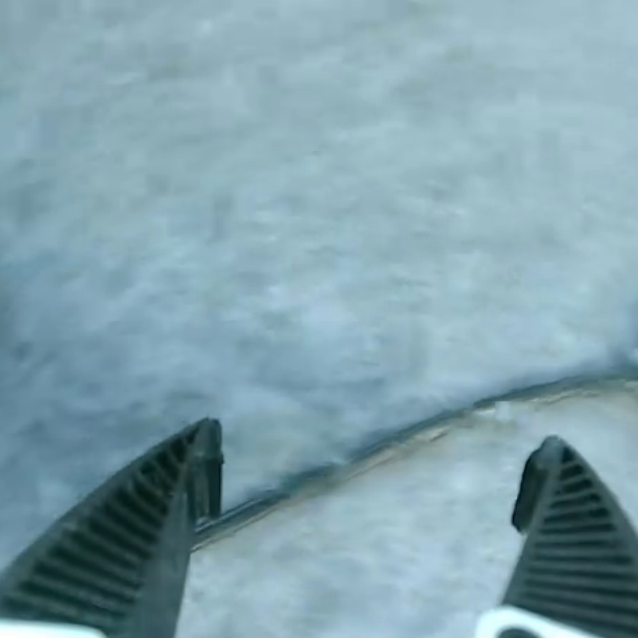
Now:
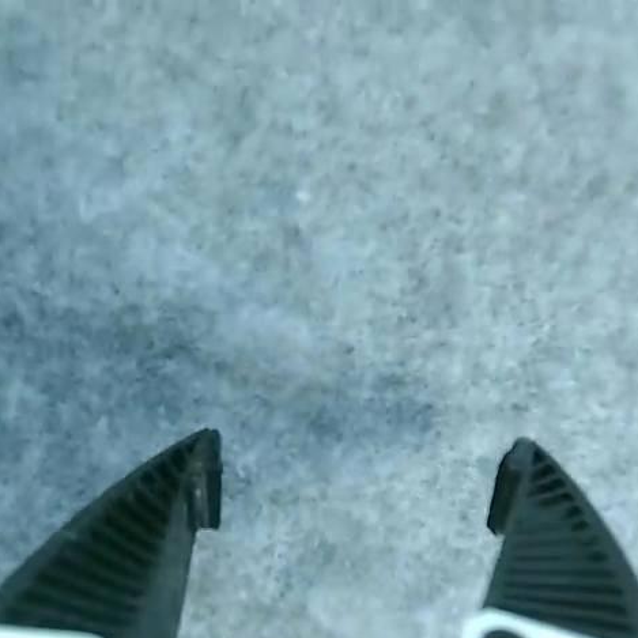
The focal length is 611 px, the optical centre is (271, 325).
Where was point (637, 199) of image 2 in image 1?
[576, 246]
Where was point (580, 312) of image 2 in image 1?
[536, 354]
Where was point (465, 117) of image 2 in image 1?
[410, 197]
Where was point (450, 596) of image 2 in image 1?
[448, 624]
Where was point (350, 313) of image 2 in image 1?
[329, 381]
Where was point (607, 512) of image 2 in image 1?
hidden
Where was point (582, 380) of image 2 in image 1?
[546, 414]
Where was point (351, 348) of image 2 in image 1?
[334, 412]
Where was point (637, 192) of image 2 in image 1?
[575, 239]
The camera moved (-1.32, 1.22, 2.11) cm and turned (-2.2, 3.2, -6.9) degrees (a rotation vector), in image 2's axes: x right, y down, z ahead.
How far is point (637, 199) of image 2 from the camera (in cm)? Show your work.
Same point in image 1: (576, 246)
Lens distortion: small
Without the rotation = (576, 246) rotated by (2.2, -3.2, 6.9) degrees = (544, 259)
Disparity in x = 544 - 637 = -93 px
Pixels from centre = 544 - 271 = 273 px
Depth = (focal length * move right - pixels from centre * move ahead) / disparity = (611 * (-1.32) - 273 * 2.11) / (-93) = (-806.52 - 576.03) / (-93) = -1382.55 / (-93) = 14.9 cm
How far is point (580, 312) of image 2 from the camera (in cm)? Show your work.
Same point in image 1: (536, 354)
Lens distortion: small
Without the rotation = (536, 354) rotated by (2.2, -3.2, 6.9) degrees = (492, 359)
Disparity in x = 492 - 580 = -88 px
Pixels from centre = 492 - 271 = 221 px
Depth = (focal length * move right - pixels from centre * move ahead) / disparity = (611 * (-1.32) - 221 * 2.11) / (-88) = (-806.52 - 466.31) / (-88) = -1272.83 / (-88) = 14.5 cm
